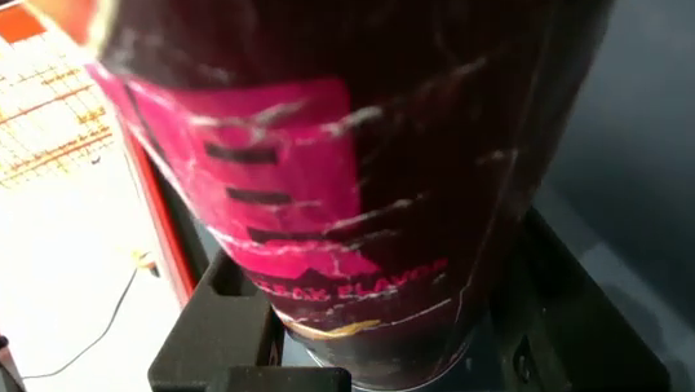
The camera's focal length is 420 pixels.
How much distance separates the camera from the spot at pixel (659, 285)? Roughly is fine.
~167 millimetres.

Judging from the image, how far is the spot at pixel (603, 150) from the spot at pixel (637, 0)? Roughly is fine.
~117 millimetres.

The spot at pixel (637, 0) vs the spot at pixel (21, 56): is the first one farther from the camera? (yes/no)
No.

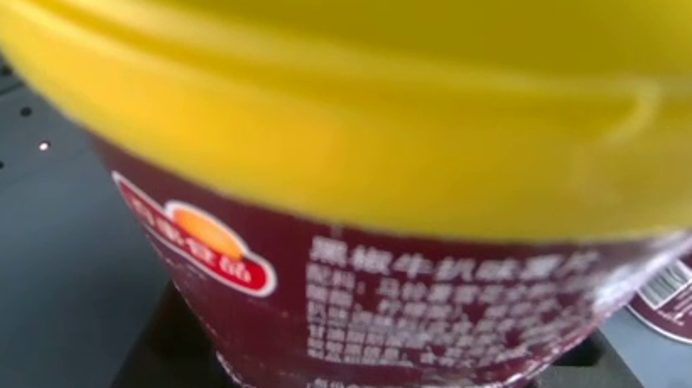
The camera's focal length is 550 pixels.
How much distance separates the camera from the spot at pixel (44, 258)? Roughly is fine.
~265 millimetres.

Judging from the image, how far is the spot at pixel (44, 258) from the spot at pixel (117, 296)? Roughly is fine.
~43 millimetres.

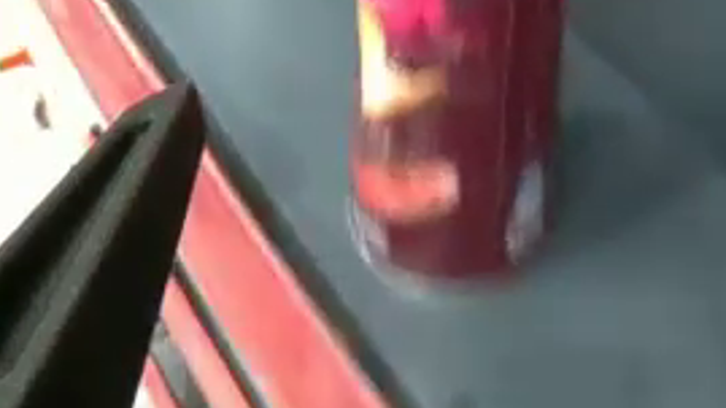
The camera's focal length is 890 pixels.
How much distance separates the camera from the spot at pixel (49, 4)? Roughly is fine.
~433 millimetres.

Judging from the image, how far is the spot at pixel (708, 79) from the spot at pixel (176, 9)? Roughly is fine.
~224 millimetres.

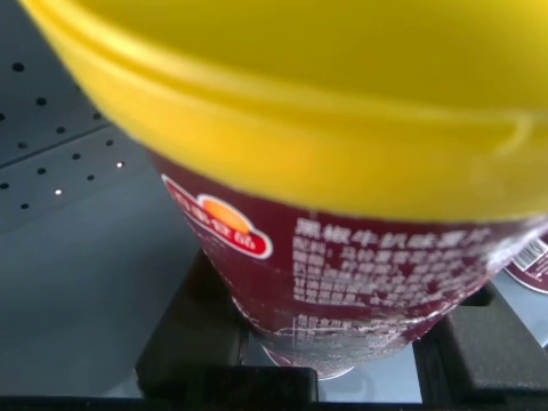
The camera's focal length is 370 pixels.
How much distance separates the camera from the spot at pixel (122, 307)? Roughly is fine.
~264 millimetres.

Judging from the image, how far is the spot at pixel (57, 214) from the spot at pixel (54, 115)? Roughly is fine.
~84 millimetres.

